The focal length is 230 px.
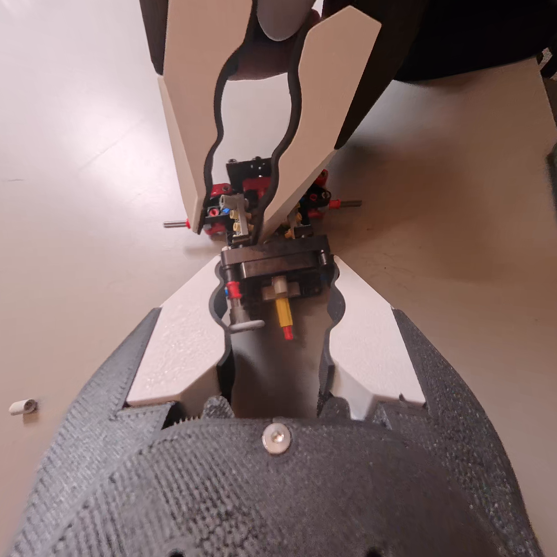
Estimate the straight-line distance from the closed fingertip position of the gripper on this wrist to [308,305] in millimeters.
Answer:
39

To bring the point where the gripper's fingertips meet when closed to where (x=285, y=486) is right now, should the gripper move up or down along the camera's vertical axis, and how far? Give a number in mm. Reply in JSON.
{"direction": "down", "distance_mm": 53}

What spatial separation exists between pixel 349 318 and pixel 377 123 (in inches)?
7.60

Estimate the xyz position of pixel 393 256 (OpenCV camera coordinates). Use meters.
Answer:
(0.082, -0.016, 0.167)

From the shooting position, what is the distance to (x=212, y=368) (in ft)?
0.224

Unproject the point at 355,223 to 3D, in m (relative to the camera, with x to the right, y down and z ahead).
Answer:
(0.058, -0.041, 0.174)

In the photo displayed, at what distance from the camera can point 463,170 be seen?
0.611ft

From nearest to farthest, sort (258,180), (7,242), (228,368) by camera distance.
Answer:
(228,368) < (258,180) < (7,242)

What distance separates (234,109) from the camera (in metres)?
0.203

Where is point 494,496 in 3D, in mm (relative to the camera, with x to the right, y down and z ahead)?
(42, 42, 45)

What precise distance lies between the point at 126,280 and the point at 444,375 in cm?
18.2

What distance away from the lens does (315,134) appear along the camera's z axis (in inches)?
3.89

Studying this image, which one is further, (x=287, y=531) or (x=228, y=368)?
(x=228, y=368)

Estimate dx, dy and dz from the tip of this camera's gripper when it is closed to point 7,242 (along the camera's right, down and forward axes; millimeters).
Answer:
(-195, -12, 16)

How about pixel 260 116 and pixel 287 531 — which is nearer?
pixel 287 531

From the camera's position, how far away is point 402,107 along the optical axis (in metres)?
0.204

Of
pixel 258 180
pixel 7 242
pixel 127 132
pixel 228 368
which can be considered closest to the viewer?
pixel 228 368

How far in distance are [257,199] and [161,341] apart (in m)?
0.103

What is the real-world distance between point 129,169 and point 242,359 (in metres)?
0.173

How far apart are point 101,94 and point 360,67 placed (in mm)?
238

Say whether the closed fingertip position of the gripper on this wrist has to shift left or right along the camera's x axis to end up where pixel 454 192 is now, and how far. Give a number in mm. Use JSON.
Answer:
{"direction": "right", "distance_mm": 136}

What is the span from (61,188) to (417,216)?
0.899ft

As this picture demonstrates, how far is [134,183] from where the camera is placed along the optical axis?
0.183 metres

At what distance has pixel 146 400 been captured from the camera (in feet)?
0.199

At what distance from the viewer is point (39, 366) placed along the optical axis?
0.146 metres

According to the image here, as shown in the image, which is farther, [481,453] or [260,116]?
[260,116]

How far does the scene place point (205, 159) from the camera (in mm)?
99
